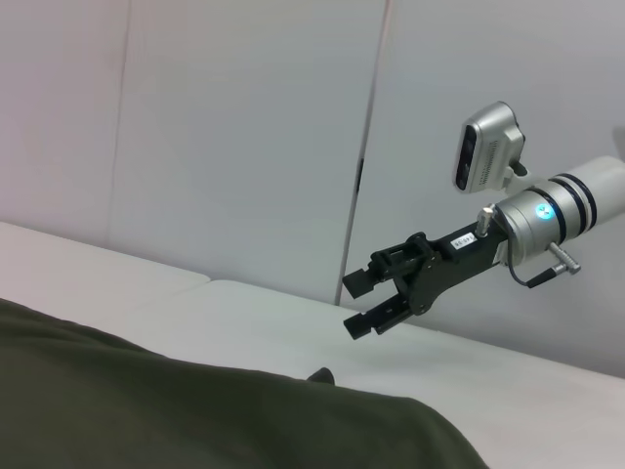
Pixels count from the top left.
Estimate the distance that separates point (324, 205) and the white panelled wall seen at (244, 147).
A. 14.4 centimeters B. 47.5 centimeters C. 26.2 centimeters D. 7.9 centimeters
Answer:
A.
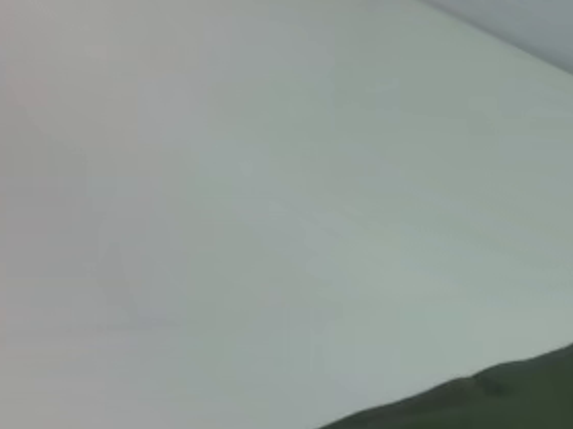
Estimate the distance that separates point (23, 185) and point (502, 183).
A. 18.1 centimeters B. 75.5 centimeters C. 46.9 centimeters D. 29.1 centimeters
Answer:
D.
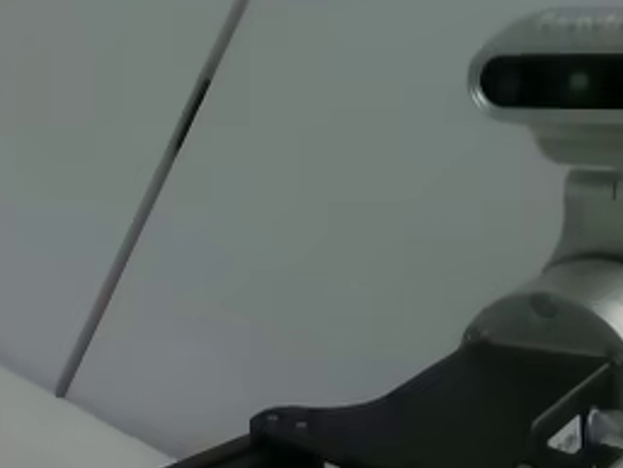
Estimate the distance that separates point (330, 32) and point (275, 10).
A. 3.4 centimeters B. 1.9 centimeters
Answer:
A.
